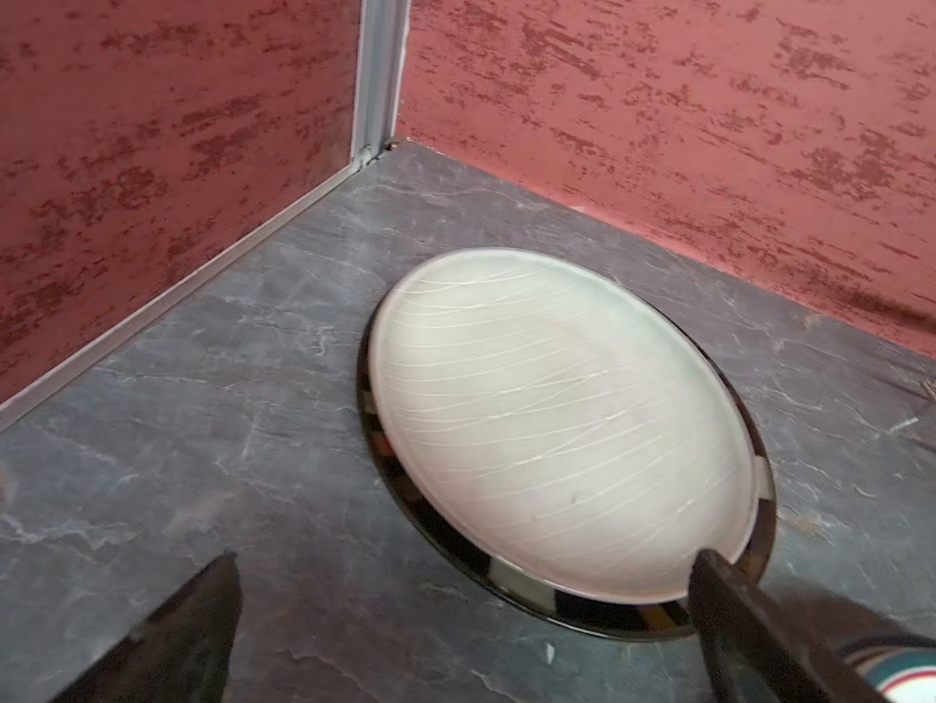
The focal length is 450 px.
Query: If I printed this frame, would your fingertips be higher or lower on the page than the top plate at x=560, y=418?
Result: lower
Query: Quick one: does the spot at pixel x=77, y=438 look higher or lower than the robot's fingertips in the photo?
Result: higher
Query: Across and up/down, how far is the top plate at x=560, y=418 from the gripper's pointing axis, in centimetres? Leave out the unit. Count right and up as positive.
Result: [5.3, -6.2]
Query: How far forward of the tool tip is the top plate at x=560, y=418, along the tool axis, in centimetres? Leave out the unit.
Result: 12.9
